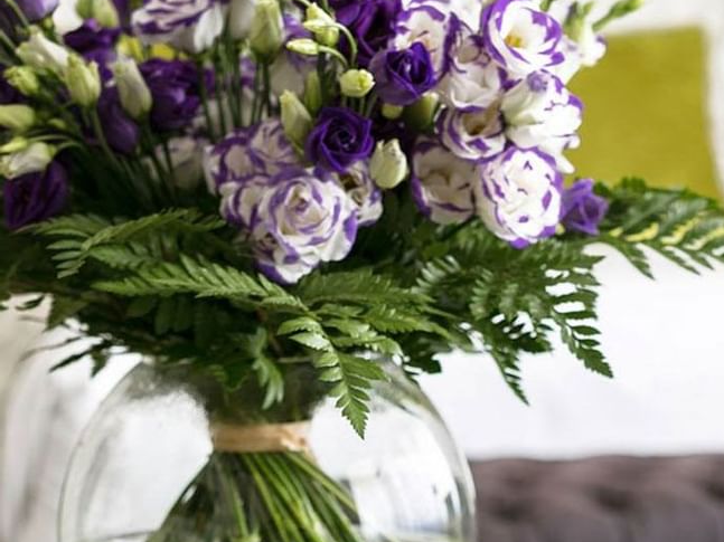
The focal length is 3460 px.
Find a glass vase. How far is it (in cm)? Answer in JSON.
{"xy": [261, 525], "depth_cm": 184.1}
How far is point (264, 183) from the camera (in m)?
1.682
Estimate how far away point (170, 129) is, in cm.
176.1
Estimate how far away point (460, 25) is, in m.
1.658
